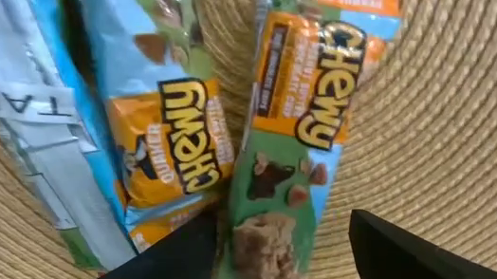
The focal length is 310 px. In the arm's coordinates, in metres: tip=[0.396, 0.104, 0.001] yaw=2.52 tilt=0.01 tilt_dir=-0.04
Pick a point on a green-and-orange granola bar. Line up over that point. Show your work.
Green-and-orange granola bar: pixel (287, 187)
Spot straight below the gripper: (282, 221)
Offset right in the image ≈ 0.000 m
Offset up in the image ≈ 0.019 m
Image right, in the arm's axes = (cos(yaw), sin(yaw)) = (cos(2.52), sin(2.52)) = (-0.813, 0.582)
Image up, in the arm's axes = (-sin(yaw), cos(yaw)) = (-0.582, -0.813)
Move = offset right × image right + offset up × image up = 0.000 × (-0.813, 0.582) + 0.019 × (-0.582, -0.813) = (-0.011, -0.015) m
New position = tip + move = (0.396, 0.104) + (-0.011, -0.015) = (0.385, 0.089) m
Distance to move = √((-0.011)² + (-0.015)²) = 0.019 m
Already lined up (within 0.02 m)? 0.019 < 0.02, so yes
